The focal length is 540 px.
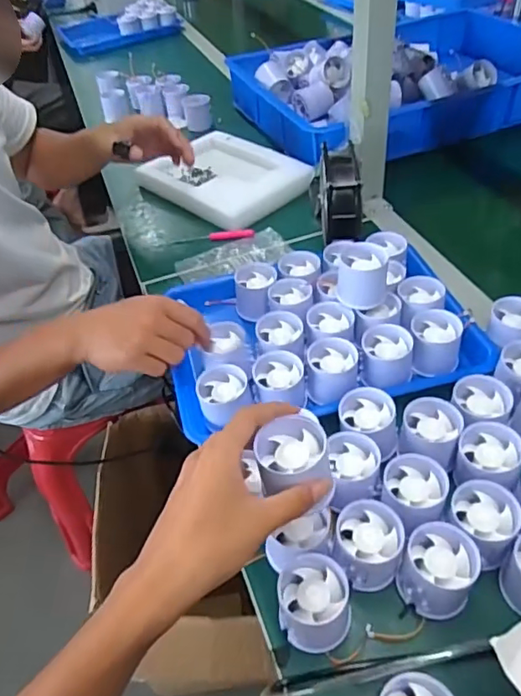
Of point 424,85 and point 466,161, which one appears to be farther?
point 466,161

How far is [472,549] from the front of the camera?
407 millimetres

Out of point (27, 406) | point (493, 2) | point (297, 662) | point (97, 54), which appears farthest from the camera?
point (97, 54)

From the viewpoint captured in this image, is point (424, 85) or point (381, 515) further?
point (424, 85)

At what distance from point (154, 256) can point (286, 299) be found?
24.6 cm

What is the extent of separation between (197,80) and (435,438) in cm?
144.6

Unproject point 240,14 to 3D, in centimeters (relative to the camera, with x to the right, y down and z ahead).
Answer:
(-8.5, -143.3, 233.6)

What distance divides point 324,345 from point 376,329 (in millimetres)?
58

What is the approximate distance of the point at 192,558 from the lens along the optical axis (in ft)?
1.03

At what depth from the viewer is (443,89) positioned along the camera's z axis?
928mm

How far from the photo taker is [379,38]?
0.68 m

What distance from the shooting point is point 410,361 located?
1.852 ft

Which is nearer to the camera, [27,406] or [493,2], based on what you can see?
[27,406]

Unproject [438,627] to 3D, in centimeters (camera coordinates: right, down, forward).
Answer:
(13.5, 21.2, 41.2)

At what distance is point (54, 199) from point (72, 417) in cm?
146.5

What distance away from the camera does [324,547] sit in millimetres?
432

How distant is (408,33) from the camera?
4.082ft

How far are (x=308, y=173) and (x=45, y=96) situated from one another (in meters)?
1.52

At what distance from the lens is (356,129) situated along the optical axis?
2.467ft

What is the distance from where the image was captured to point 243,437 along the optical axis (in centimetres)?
36.0

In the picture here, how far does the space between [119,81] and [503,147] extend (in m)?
0.82

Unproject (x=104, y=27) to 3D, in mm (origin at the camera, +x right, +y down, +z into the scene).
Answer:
(-458, -939, 1591)

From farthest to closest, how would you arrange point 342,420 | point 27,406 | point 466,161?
point 466,161, point 27,406, point 342,420
